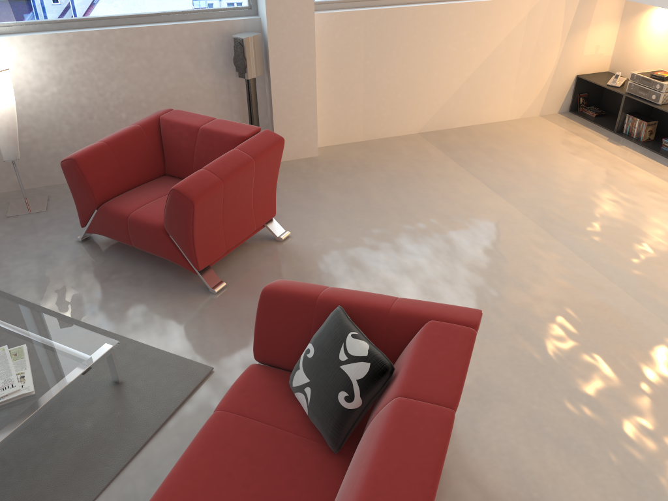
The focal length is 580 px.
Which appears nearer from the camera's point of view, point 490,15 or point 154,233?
point 154,233

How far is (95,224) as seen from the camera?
383cm

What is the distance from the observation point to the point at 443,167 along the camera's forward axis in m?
5.11

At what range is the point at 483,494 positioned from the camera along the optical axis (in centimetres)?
238

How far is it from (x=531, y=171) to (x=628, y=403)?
2667 mm

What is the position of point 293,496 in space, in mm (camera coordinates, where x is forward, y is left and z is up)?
(1963, 138, -833)

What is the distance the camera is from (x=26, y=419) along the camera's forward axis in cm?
236

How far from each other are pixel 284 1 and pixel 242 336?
109 inches

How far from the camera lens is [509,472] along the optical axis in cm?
247

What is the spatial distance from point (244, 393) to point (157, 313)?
4.23 ft

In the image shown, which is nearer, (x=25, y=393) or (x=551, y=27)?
(x=25, y=393)

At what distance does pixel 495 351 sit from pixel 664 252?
1673 millimetres

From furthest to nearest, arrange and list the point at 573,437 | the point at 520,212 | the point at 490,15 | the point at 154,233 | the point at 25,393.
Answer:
1. the point at 490,15
2. the point at 520,212
3. the point at 154,233
4. the point at 573,437
5. the point at 25,393

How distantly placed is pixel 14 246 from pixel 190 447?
2.68 m

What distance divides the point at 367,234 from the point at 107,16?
104 inches

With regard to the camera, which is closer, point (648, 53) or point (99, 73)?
point (99, 73)

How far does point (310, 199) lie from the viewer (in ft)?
15.1

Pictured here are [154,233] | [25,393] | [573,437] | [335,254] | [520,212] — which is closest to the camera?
[25,393]

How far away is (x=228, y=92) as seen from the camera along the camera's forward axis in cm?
497

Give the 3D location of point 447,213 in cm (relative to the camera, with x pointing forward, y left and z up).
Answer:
(439, -86, 28)

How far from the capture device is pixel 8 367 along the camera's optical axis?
2571 mm

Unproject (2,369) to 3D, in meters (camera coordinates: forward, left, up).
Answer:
(2.56, 1.46, -0.53)

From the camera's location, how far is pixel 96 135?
15.7ft
